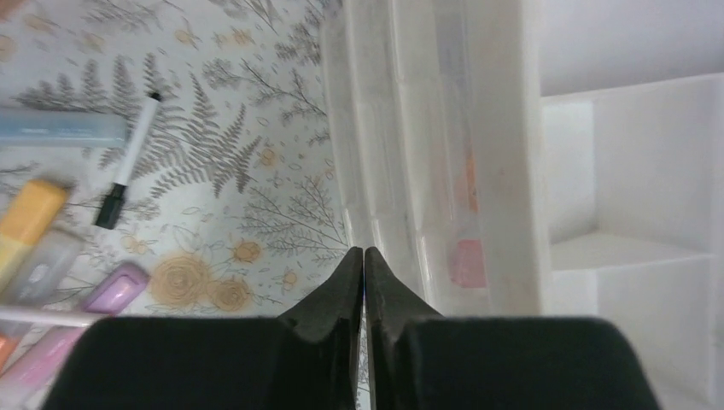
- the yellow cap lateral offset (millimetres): 215 to the left
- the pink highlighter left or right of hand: left
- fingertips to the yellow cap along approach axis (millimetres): 73
